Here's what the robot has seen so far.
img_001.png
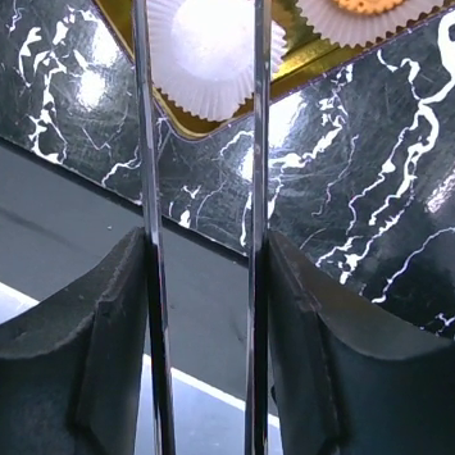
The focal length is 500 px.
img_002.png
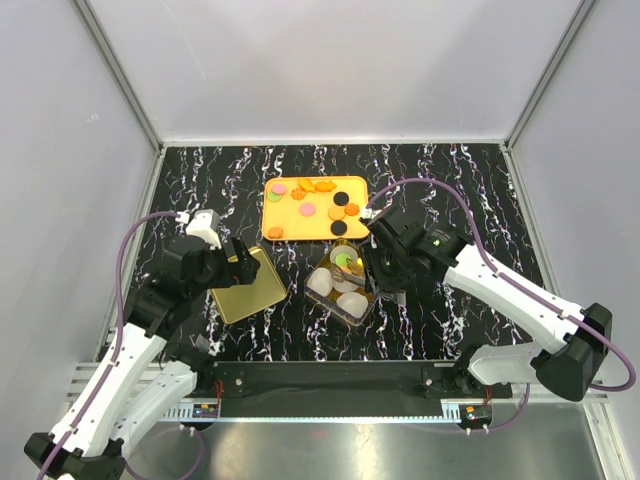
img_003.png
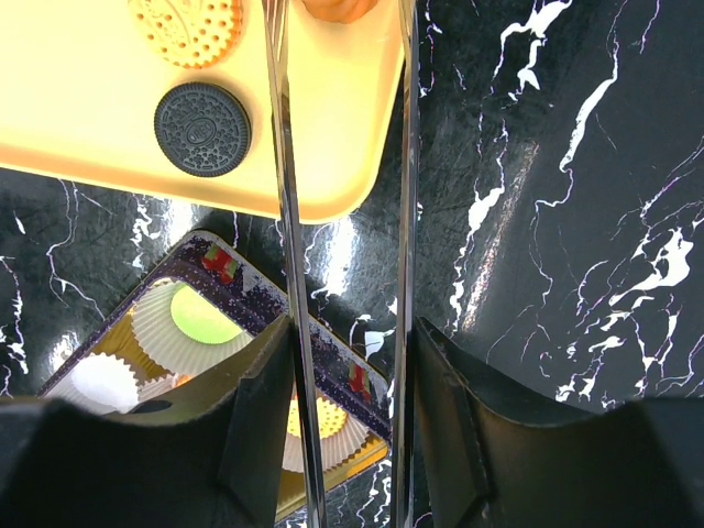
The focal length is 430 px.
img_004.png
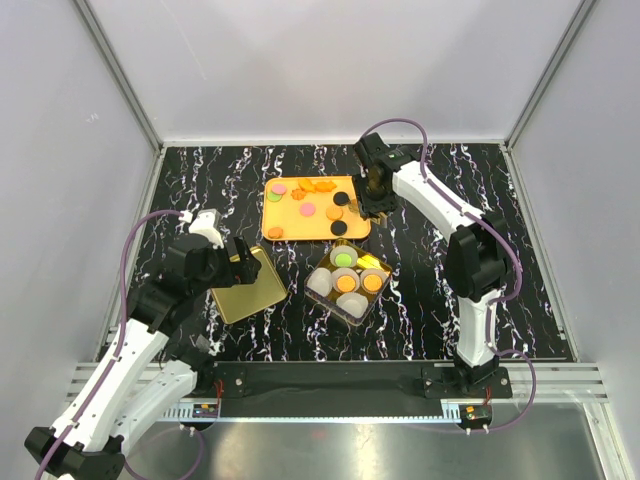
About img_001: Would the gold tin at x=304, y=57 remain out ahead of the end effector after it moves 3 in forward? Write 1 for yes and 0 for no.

1

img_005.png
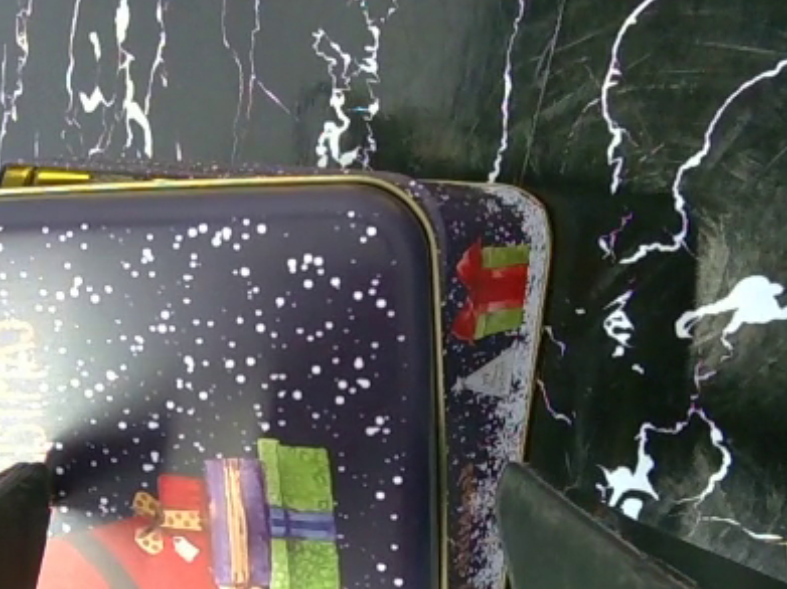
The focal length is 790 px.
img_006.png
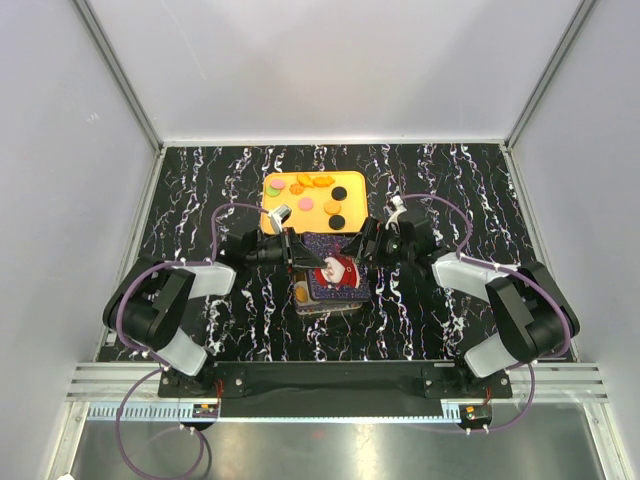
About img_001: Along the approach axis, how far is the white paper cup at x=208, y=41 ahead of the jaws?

5.3 in.

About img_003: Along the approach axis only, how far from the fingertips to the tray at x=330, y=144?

4.4 in.

